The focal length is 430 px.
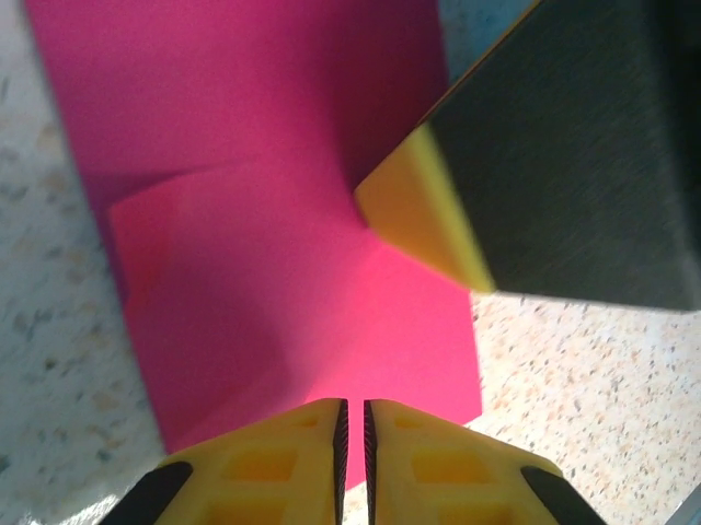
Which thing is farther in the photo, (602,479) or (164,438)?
(602,479)

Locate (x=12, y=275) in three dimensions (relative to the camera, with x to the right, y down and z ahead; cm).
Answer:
(-6.3, 0.2, 7.8)

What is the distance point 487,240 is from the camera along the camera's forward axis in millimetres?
77

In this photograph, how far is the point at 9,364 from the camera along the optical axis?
0.080 metres

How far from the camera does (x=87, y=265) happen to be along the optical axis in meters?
0.084

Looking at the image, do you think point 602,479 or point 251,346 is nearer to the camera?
point 251,346

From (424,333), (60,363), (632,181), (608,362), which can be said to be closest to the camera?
(632,181)

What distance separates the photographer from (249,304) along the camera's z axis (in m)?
0.101

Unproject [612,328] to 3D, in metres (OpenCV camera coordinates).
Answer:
(0.110, 0.028, 0.177)

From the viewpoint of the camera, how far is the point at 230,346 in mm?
100

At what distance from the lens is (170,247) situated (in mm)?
91

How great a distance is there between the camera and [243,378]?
0.336ft

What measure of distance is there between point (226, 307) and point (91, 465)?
42 mm

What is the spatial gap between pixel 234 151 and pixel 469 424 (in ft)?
0.372

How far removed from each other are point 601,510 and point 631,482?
0.076 ft

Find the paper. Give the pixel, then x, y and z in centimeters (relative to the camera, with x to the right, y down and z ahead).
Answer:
(284, 252), at (-1.6, -0.2, 10.3)

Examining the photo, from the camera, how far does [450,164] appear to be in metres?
0.073
